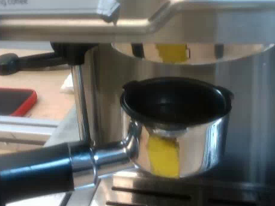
Prompt: Can you see whether the surface at (x=145, y=143) or the steam wand seen at (x=82, y=104) is farther from the camera?
Response: I think the steam wand seen at (x=82, y=104).

Prompt: Can you tell how far the surface at (x=117, y=187) is from the camera?
Response: Depth: 30.5 centimetres.

Prompt: Camera-to-surface at (x=24, y=175) range?
Response: About 18.5 centimetres from the camera.

Prompt: So how far away from us is the surface at (x=15, y=16) in this picture?
Response: I'd say 13.8 centimetres.

Prompt: Is the black lever seen at (x=16, y=62) set back farther from the camera than the surface at (x=30, y=122)? Yes or no?
Response: yes

